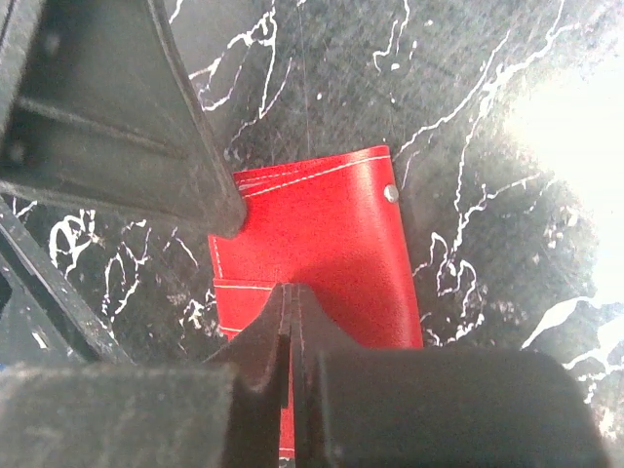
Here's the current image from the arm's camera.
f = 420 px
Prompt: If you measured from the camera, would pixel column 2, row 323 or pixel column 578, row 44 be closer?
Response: pixel column 578, row 44

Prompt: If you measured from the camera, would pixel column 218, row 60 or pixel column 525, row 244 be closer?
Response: pixel column 525, row 244

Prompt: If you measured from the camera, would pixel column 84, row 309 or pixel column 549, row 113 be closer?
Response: pixel column 549, row 113

